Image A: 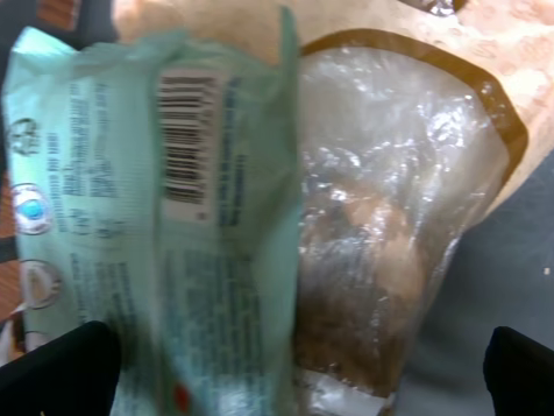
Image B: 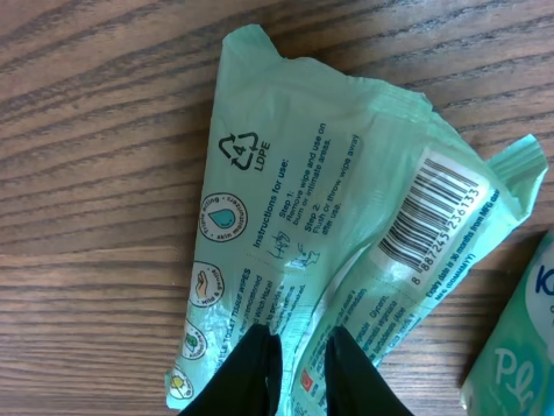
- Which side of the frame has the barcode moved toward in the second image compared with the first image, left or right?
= right
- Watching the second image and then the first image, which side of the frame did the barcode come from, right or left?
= right
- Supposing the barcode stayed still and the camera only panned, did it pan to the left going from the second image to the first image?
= no
